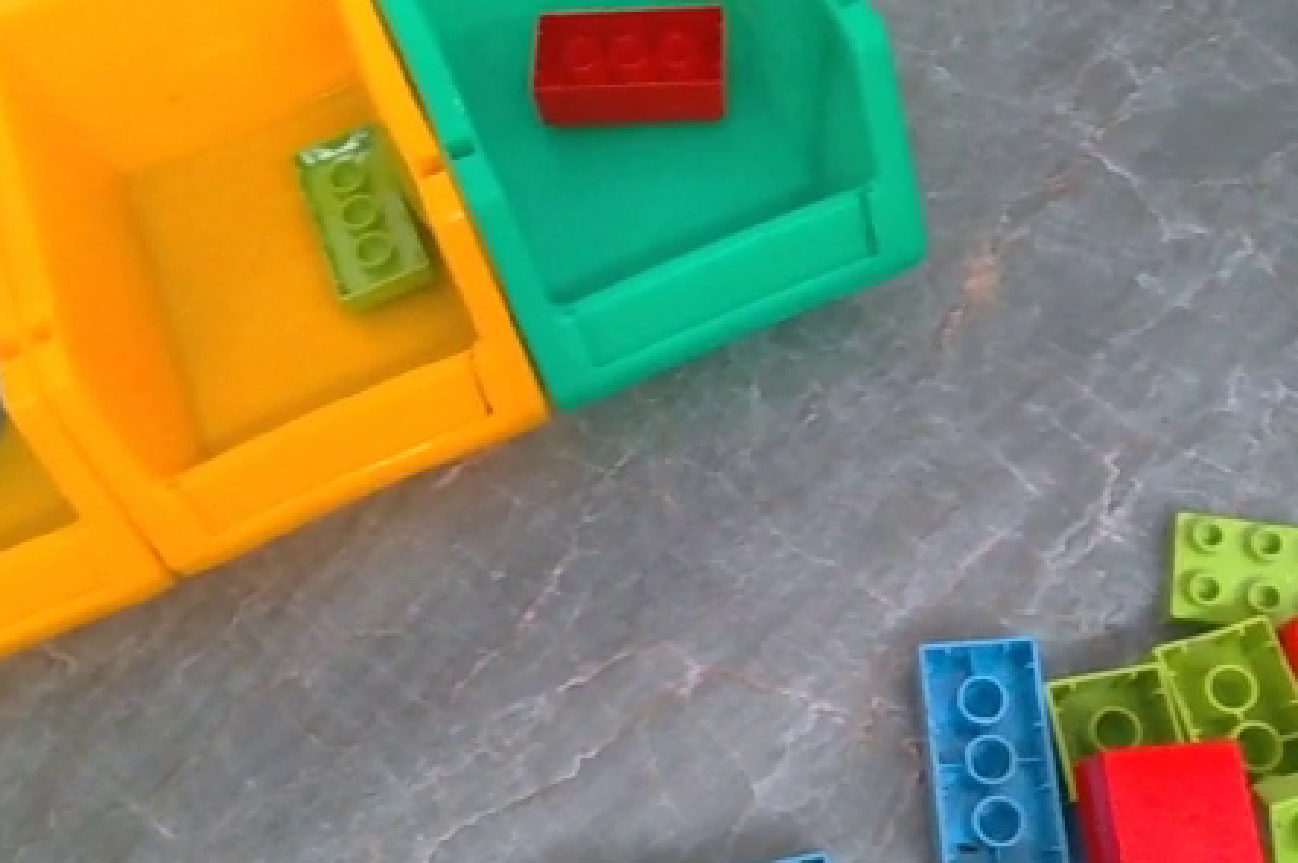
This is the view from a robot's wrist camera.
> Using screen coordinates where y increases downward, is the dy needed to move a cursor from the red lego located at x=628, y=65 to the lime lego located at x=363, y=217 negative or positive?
positive
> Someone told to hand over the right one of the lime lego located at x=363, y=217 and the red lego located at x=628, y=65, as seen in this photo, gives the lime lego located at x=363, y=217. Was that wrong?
yes
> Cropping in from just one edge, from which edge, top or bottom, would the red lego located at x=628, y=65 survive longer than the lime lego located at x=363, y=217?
bottom
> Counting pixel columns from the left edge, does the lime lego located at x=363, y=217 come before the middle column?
yes
